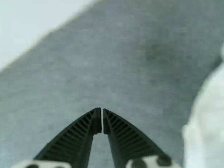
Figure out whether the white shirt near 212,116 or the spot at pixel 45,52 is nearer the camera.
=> the white shirt near 212,116
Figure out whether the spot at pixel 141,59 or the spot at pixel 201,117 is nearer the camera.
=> the spot at pixel 201,117
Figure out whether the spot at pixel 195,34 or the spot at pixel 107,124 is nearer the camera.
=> the spot at pixel 107,124
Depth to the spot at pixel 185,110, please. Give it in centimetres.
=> 25.0 cm
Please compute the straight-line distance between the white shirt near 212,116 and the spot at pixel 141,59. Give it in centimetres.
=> 14.0 cm
